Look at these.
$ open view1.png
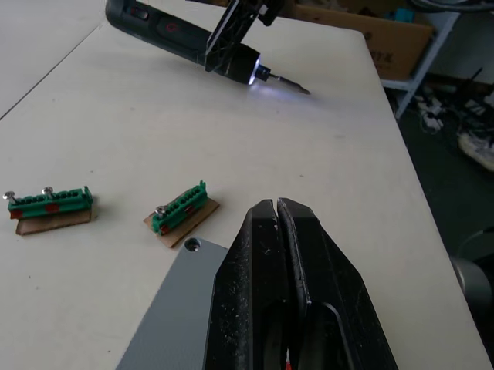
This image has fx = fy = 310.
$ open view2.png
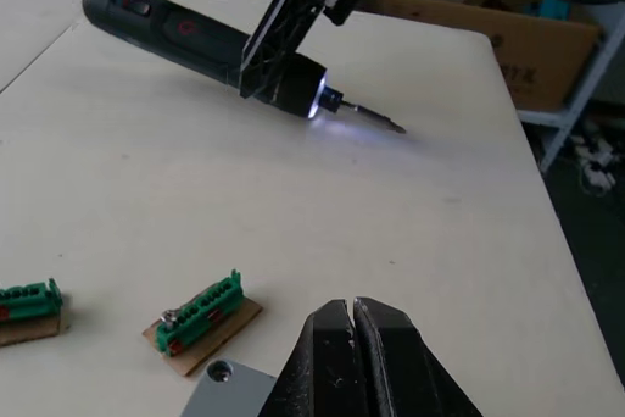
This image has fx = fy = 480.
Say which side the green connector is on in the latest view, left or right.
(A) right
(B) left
B

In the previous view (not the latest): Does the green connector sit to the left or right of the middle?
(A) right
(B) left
B

